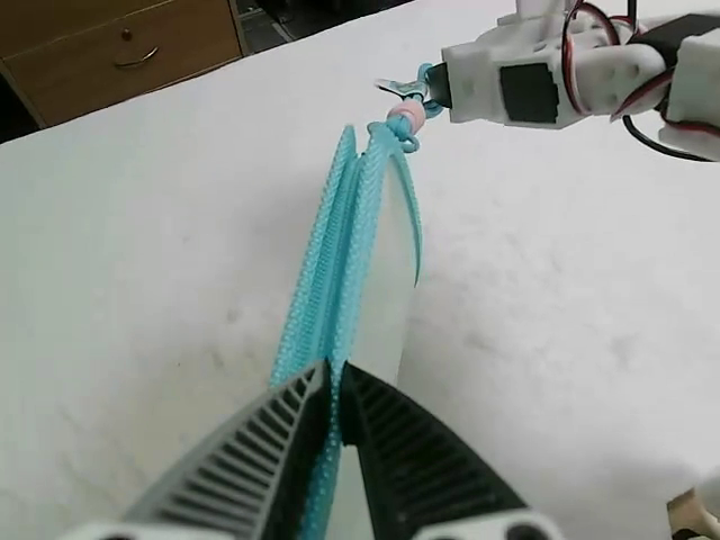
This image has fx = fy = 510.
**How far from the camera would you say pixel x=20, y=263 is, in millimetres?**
roughly 350mm

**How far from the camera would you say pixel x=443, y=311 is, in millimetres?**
roughly 330mm

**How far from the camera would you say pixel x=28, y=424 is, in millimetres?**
roughly 301mm

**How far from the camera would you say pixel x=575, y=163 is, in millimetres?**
roughly 382mm

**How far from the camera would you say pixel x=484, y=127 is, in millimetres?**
roughly 400mm

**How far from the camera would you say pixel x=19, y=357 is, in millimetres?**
roughly 320mm

